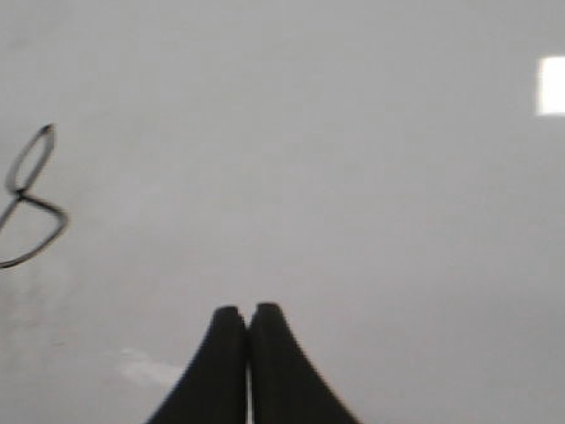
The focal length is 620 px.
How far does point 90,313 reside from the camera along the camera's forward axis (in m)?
0.262

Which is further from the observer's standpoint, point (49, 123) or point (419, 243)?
point (49, 123)

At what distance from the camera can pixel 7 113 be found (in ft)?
1.083

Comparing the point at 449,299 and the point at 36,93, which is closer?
the point at 449,299

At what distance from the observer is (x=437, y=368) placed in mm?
197

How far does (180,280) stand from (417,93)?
0.381 feet

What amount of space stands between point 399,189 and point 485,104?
0.042 meters

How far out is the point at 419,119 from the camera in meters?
0.230

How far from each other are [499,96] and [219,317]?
0.501ft

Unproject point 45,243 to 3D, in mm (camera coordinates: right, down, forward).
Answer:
(-110, 14, 285)

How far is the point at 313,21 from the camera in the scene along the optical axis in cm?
27.0

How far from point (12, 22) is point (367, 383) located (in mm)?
291

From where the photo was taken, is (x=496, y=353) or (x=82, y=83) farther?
(x=82, y=83)

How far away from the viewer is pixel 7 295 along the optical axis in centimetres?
28.5

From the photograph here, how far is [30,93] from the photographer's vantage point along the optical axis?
32.7 cm

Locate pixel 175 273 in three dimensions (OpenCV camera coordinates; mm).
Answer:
(-43, 25, 251)

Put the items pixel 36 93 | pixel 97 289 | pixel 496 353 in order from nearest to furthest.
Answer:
pixel 496 353
pixel 97 289
pixel 36 93

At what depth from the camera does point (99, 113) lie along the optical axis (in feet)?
0.984

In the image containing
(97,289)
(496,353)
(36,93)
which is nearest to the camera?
(496,353)

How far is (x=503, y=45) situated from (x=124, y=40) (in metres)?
0.183

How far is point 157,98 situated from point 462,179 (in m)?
0.147

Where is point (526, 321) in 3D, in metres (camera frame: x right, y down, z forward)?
(0.071, 0.032, 0.190)

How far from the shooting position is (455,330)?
19.8cm
